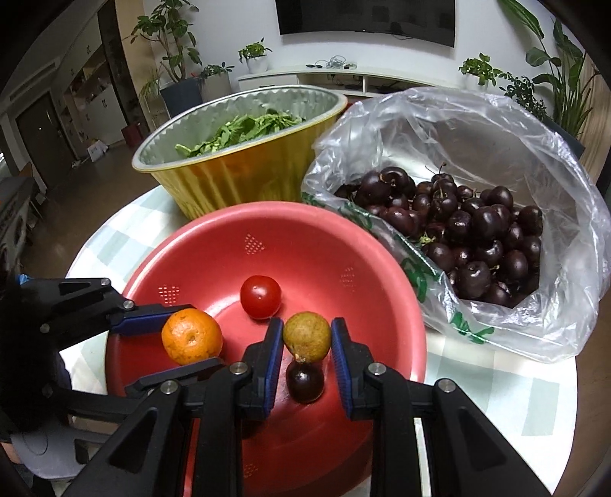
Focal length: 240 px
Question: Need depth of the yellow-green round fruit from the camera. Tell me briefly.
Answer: Along the camera's viewing axis, the yellow-green round fruit is 11 centimeters out.

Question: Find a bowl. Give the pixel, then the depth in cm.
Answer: (382, 275), 12 centimeters

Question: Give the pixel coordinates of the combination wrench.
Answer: I can't spot any combination wrench.

